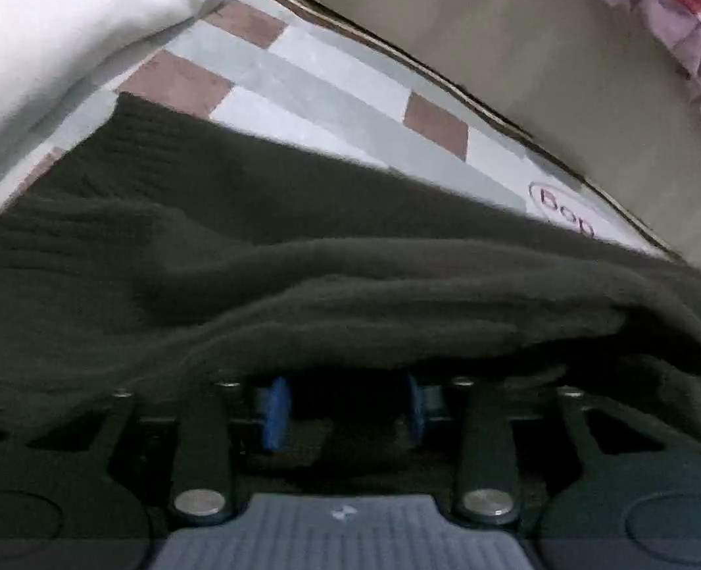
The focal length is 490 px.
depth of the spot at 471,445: 7.6 centimeters.
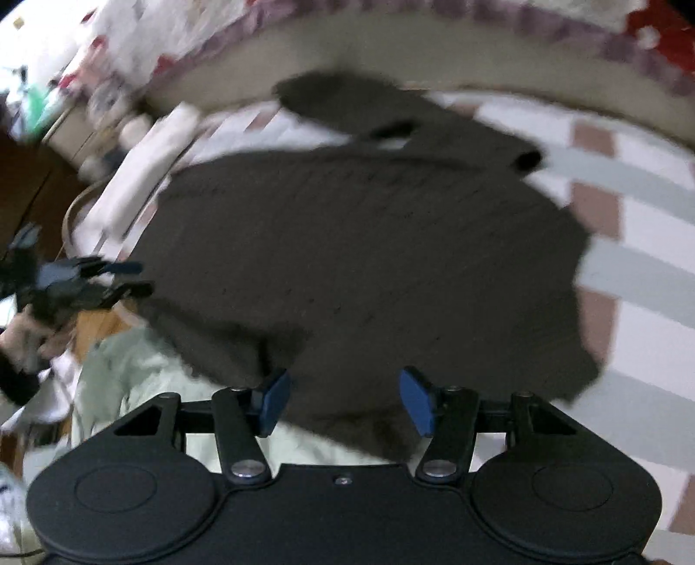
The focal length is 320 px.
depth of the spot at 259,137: 54.6 centimeters.
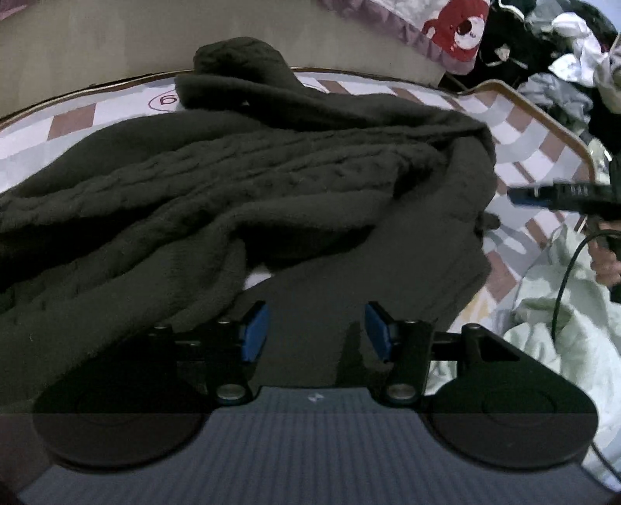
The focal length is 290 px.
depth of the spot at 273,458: 4.1 centimeters.
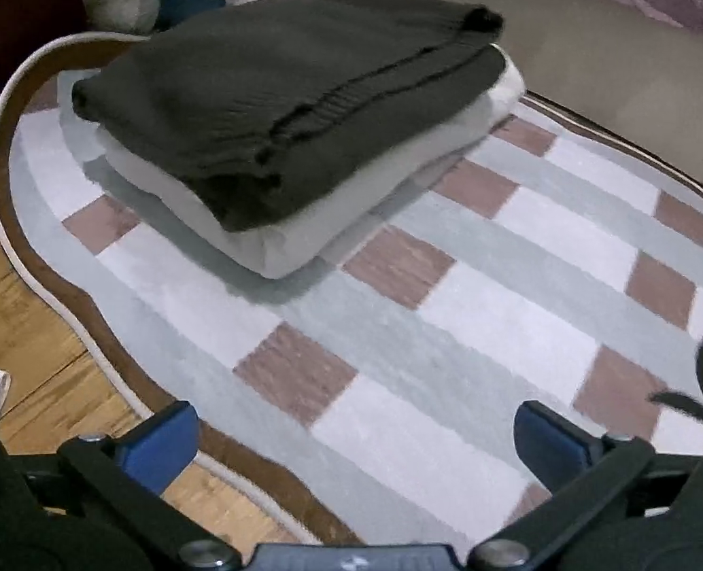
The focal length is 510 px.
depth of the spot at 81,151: 46.2 centimeters.
